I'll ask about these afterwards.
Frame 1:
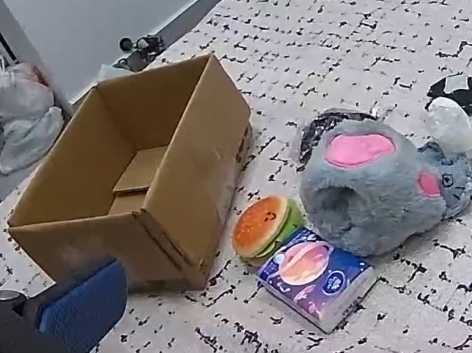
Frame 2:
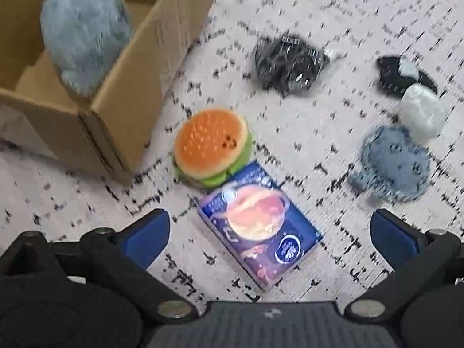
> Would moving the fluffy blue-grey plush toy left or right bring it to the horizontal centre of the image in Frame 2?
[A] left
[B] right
[B]
